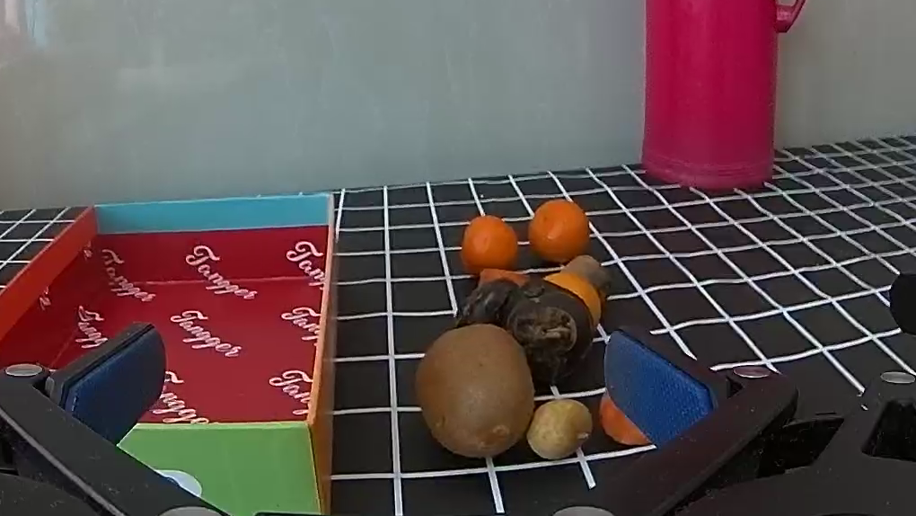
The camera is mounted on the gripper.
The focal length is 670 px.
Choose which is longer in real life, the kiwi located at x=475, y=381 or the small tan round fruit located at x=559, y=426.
the kiwi

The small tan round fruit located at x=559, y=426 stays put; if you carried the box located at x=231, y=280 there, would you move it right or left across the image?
right

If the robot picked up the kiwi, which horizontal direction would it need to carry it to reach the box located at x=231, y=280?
left

